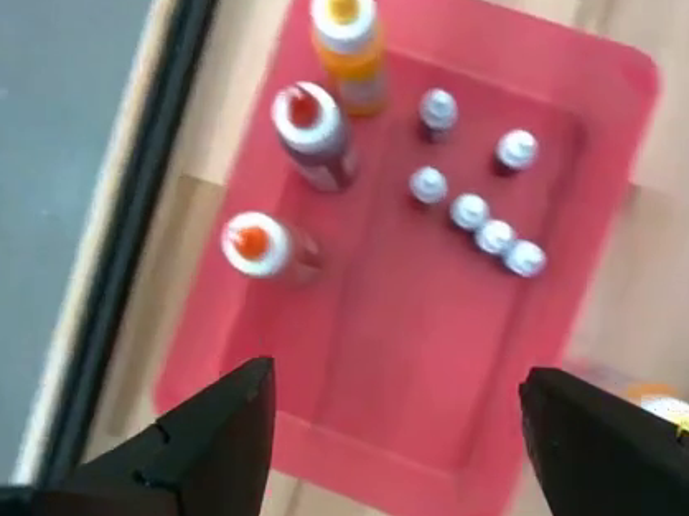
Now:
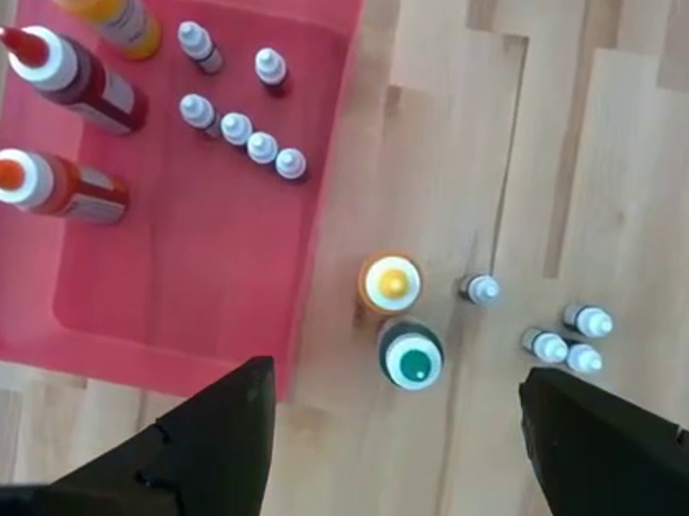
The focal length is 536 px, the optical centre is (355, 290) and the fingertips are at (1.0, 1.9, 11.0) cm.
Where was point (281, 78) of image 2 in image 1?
[528, 163]
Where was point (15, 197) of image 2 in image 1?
[255, 267]
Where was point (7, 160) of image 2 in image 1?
[255, 228]
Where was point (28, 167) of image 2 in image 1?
[276, 238]
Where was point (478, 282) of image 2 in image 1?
out of view
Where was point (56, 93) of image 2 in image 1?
[309, 156]
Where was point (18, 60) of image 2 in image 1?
[287, 119]
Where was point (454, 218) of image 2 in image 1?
[680, 336]
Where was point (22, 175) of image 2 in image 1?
[268, 246]
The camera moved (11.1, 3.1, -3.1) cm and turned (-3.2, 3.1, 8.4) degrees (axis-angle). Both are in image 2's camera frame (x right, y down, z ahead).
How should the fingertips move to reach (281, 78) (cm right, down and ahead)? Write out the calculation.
In image 1: (528, 163)
Lens distortion: small
Corrected for the turn = (528, 163) rotated by (3.2, -3.1, -8.4) degrees = (477, 111)
Parallax in x = 477 − 281 = 196 px
Pixels from centre = 477 − 355 = 122 px
Depth = (focal length × move right − pixels from centre × move ahead) ÷ parallax = (536 × 11.1 − 122 × (-3.1)) ÷ 196 = (5949.6 − (-378.2)) ÷ 196 = 6327.8 ÷ 196 = 32.3 cm
Right of the camera = (x − centre x) × depth ÷ focal length = (281 − 355) × 32.3 ÷ 536 = -4.5 cm
Down from the camera = (y − centre y) × depth ÷ focal length = (78 − 290) × 32.3 ÷ 536 = -12.8 cm
Offset = (right, down, depth) − fingertips = (-4.5, -12.8, 32.3) − (1.0, 1.9, 11.0) = (-5.5, -14.7, 21.3) cm
Between the fingers? no
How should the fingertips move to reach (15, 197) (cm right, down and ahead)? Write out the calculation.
In image 1: (255, 267)
Lens distortion: small
Corrected for the turn = (255, 267) rotated by (3.2, -3.1, -8.4) degrees = (220, 254)
Parallax in x = 220 − 15 = 205 px
Pixels from centre = 220 − 355 = -135 px
Depth = (focal length × move right − pixels from centre × move ahead) ÷ parallax = (536 × 11.1 − (-135) × (-3.1)) ÷ 205 = (5949.6 − 418.5) ÷ 205 = 5531.1 ÷ 205 = 27.0 cm
Right of the camera ≈ -17.3 cm
Down from the camera ≈ -4.8 cm
Offset = (right, down, depth) − fingertips = (-17.3, -4.8, 27.0) − (1.0, 1.9, 11.0) = (-18.3, -6.7, 16.0) cm
Between the fingers? no
